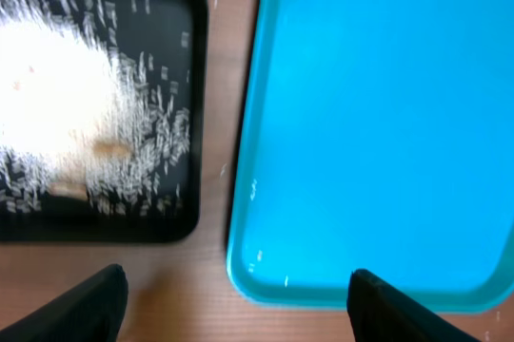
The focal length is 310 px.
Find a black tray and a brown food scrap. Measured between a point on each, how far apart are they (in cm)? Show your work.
Black tray: at (149, 31), depth ≈ 22.5 cm
Brown food scrap: at (61, 189), depth ≈ 24.2 cm
Difference in the image plane ≈ 13.8 cm
Depth difference = 24.2 - 22.5 = 1.7 cm
Distance = sqrt(difference in the image plane^2 + depth difference^2) = sqrt(13.8^2 + 1.7^2) = 13.9 cm
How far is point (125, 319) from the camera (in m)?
0.282
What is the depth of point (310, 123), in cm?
25.7
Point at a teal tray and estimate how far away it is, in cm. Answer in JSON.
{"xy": [388, 176], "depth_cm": 27.8}
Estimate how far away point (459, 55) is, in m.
0.259
